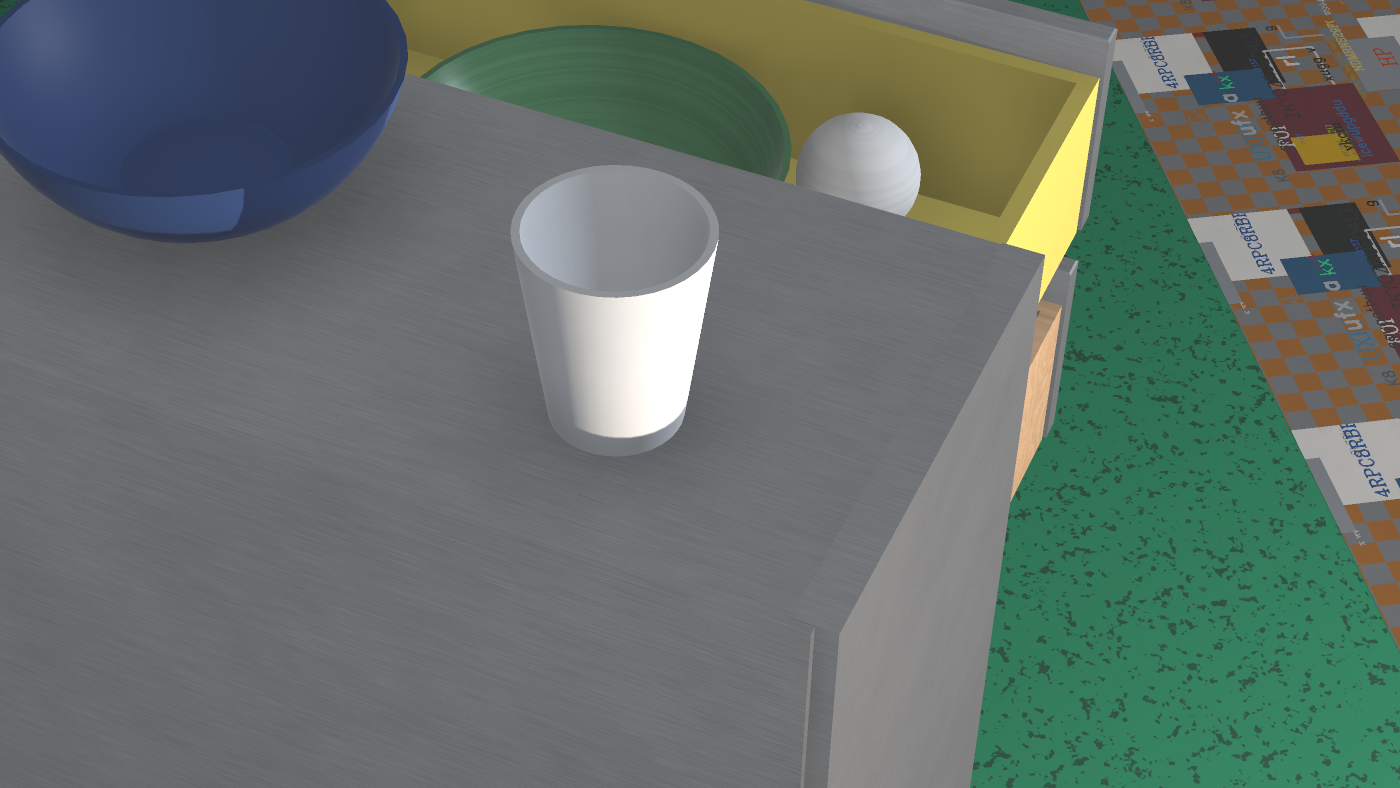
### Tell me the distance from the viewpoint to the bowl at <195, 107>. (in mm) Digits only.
1021

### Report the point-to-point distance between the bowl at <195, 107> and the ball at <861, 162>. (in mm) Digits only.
295

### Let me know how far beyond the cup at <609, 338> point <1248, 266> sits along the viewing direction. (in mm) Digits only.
2281

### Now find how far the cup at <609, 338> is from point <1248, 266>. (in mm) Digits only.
2390

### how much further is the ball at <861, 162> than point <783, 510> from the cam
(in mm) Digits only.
262

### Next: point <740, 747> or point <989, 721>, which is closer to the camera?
point <740, 747>

